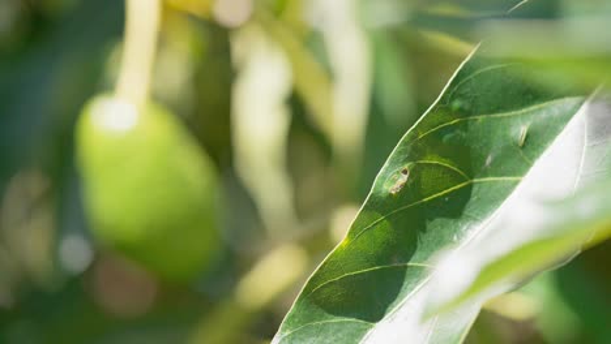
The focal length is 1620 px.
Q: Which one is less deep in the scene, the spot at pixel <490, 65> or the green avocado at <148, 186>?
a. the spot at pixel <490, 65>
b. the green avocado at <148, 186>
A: a. the spot at pixel <490, 65>
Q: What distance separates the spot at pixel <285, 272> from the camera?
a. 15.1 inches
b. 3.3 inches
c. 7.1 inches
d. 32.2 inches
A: d. 32.2 inches
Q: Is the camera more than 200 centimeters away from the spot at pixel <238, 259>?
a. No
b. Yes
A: a. No
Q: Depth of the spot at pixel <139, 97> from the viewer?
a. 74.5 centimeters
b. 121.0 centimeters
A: a. 74.5 centimeters
